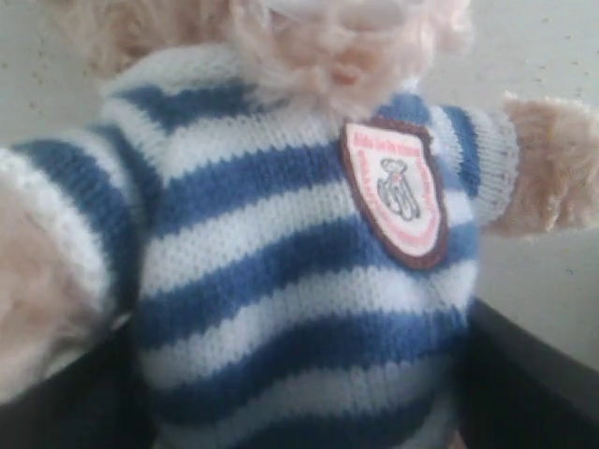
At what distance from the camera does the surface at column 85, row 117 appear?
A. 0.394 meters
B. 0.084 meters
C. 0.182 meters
C
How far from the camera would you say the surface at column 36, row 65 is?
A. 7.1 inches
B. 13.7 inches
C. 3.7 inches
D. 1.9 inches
A
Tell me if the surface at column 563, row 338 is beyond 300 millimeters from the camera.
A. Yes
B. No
B
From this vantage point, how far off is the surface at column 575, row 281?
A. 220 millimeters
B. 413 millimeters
A
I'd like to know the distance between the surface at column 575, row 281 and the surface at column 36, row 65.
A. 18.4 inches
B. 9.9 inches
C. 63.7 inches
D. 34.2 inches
B
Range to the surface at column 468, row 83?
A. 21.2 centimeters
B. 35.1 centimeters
A
